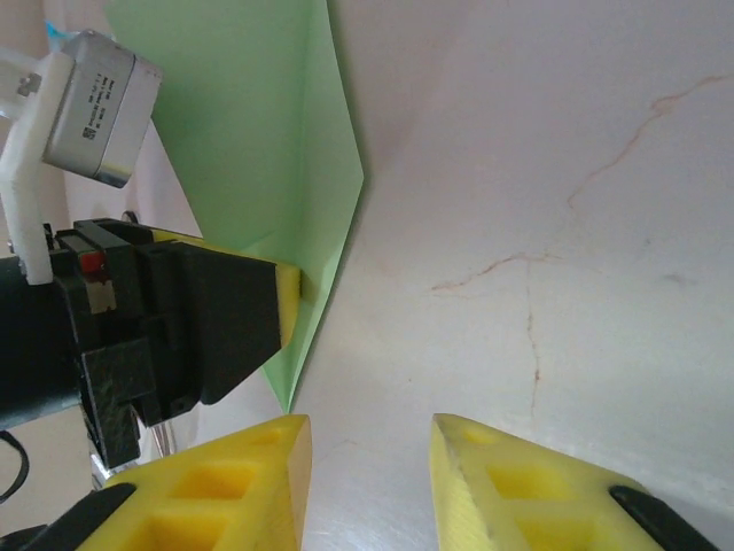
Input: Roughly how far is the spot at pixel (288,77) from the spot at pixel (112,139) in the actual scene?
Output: 84 mm
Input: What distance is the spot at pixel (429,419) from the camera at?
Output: 164 mm
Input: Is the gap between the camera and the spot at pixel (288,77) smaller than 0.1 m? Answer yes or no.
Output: No
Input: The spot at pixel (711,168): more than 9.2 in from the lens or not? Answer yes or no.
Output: No
